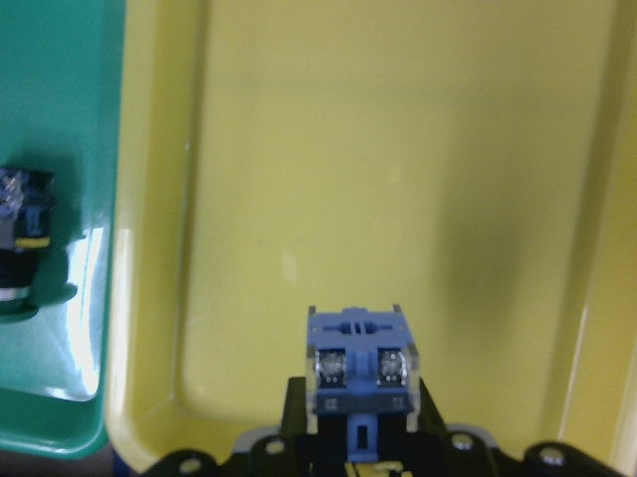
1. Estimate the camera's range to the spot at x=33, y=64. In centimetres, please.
23.8 centimetres
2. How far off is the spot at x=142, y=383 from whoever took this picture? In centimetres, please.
22.9 centimetres
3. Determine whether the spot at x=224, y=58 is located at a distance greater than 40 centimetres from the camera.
no
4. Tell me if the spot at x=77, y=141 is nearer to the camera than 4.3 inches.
no
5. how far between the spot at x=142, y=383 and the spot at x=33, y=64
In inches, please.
6.8 inches
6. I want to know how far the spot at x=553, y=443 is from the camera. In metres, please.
0.108 metres
